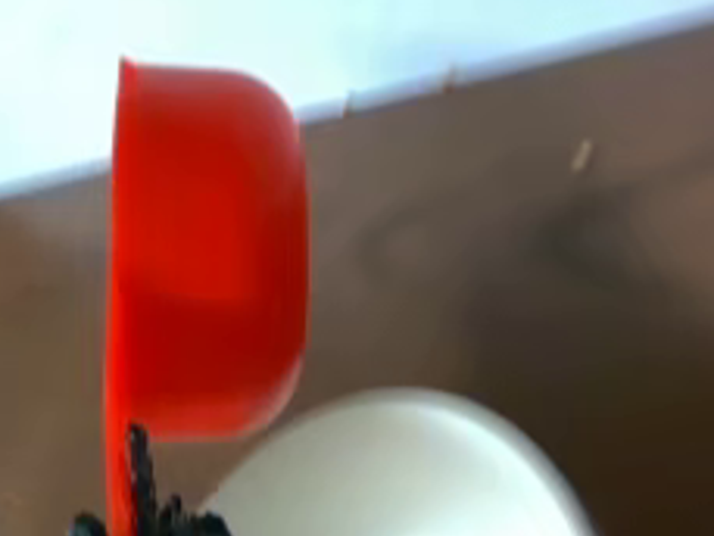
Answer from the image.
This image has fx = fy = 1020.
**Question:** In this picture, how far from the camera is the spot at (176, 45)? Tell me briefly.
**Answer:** Roughly 621 millimetres.

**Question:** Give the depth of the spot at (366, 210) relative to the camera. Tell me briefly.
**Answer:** 558 millimetres from the camera.

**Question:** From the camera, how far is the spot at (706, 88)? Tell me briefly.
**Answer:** 451 millimetres, roughly.

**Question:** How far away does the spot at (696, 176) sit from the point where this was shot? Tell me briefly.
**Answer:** Somewhere near 431 millimetres.

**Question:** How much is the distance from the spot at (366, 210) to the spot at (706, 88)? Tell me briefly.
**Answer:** Approximately 177 millimetres.

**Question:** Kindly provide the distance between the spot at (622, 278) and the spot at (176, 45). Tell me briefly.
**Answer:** My estimate is 320 millimetres.

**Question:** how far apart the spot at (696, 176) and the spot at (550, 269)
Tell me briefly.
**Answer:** My estimate is 65 millimetres.

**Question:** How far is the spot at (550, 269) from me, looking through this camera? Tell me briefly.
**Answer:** I'd estimate 454 millimetres.

